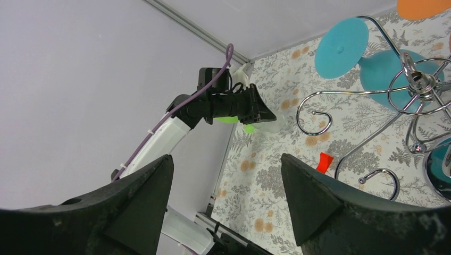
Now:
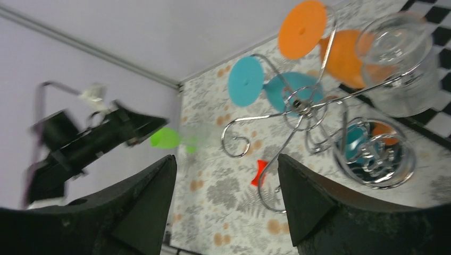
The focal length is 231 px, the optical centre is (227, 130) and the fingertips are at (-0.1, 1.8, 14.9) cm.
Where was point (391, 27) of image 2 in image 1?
out of view
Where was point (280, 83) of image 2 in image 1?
[386, 57]
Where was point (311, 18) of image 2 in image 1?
out of view
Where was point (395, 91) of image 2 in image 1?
out of view
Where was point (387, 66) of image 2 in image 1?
out of view
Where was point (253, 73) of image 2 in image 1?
[354, 39]
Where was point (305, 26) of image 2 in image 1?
out of view
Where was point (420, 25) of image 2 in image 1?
out of view
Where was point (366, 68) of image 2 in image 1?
out of view
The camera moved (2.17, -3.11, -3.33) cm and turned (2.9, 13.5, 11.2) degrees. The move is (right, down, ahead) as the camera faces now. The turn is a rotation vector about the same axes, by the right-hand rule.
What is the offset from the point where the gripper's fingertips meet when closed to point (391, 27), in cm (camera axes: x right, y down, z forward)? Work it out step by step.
Same point in image 1: out of view, so can't triangulate
Estimated depth ~ 21.9 cm
Right of the camera ~ 15.8 cm
Down from the camera ~ -9.9 cm
From the fingertips = (right, down, depth) - fingertips = (15.8, -9.9, 21.9) - (-0.1, 1.8, 14.9) = (15.9, -11.7, 7.0) cm
Is that point where the fingertips would close? no
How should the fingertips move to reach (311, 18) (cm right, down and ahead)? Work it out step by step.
Same point in image 1: out of view, so can't triangulate
Estimated depth ~ 28.3 cm
Right of the camera ~ 10.4 cm
Down from the camera ~ -13.9 cm
From the fingertips = (right, down, depth) - fingertips = (10.4, -13.9, 28.3) - (-0.1, 1.8, 14.9) = (10.5, -15.7, 13.4) cm
Is that point where the fingertips would close? no
